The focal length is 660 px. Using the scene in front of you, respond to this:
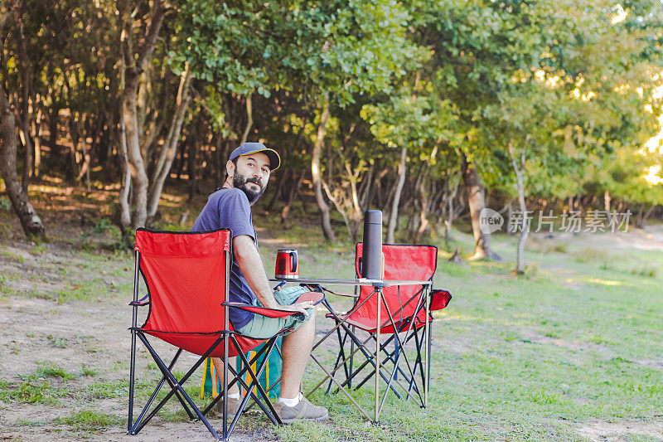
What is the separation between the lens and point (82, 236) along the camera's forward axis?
1199 centimetres

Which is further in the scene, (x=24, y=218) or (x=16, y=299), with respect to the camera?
(x=24, y=218)

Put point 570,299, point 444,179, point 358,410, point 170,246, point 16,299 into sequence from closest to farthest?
point 170,246 < point 358,410 < point 16,299 < point 570,299 < point 444,179

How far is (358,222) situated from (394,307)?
43.9 feet

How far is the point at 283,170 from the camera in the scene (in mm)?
23703

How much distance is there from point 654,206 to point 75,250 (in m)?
41.4

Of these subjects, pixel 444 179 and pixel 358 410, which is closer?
pixel 358 410

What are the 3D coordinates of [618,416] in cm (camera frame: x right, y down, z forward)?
(193, 132, 443)

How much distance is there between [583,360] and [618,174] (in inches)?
1312

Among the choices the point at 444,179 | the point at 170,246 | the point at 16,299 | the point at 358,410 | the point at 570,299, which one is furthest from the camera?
the point at 444,179

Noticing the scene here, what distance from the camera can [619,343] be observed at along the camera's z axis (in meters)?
7.65

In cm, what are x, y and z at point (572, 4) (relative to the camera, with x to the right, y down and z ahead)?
(524, -471, 1434)

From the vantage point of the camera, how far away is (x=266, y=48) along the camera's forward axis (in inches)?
392

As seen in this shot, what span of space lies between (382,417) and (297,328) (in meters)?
0.79

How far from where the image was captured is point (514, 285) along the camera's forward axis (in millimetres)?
13516

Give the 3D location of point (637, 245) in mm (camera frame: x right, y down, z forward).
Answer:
(15406, 1209, 33125)

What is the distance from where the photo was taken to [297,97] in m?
13.4

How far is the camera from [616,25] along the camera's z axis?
1498 centimetres

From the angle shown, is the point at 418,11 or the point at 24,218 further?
the point at 418,11

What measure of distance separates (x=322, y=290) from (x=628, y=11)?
527 inches

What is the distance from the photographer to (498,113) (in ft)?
47.8

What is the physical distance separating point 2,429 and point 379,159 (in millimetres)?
18028

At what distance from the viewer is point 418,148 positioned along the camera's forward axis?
18453mm
